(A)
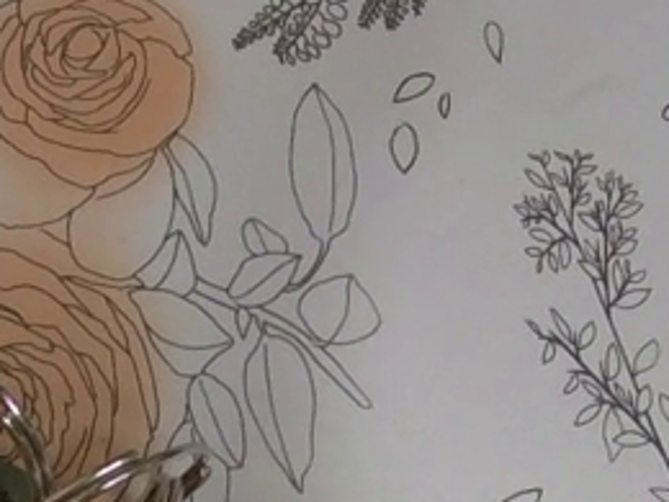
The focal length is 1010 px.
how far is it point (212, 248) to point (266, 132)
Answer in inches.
0.7 in

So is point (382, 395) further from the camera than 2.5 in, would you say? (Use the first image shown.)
yes

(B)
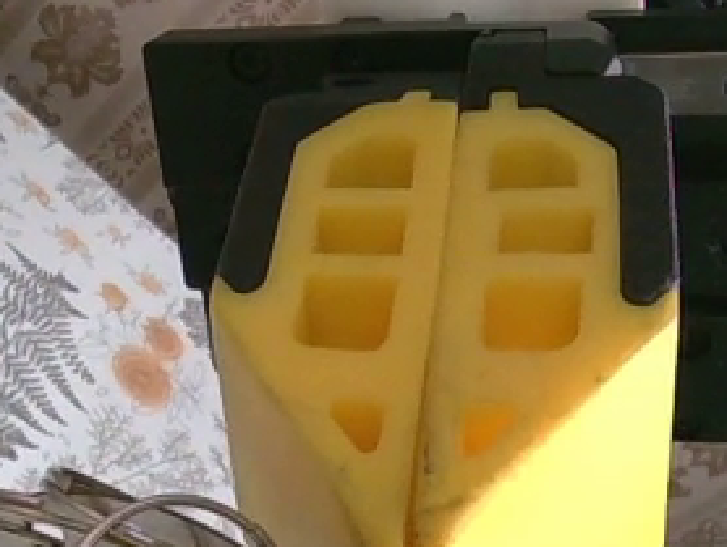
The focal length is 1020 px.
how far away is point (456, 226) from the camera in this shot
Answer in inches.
4.5 in

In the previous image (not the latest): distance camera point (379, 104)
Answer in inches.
5.1 in

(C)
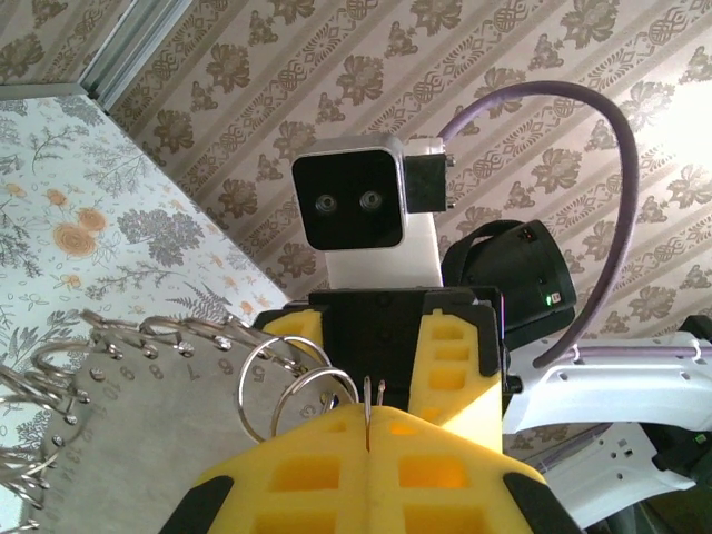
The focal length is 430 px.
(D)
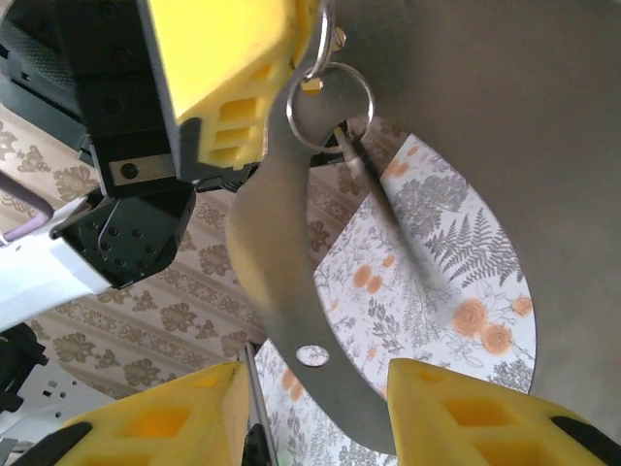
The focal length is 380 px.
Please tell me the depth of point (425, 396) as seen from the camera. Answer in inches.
2.8 in

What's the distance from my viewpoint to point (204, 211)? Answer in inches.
27.7 in

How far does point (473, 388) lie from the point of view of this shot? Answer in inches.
2.9 in

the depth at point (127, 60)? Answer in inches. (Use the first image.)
4.9 in

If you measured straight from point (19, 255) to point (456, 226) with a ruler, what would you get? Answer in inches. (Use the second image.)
19.7 in

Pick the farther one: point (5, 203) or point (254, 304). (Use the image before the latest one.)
point (254, 304)

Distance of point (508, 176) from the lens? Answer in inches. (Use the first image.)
5.1 in

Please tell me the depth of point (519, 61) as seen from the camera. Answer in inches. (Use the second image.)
5.3 in

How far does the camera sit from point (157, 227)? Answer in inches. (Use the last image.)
8.9 in

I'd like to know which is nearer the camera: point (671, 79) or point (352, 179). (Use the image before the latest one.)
point (352, 179)

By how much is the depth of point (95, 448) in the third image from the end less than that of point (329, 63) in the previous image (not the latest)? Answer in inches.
3.4 in

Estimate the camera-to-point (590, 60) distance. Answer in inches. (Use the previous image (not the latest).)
22.4 in

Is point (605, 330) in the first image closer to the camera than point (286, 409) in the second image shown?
no

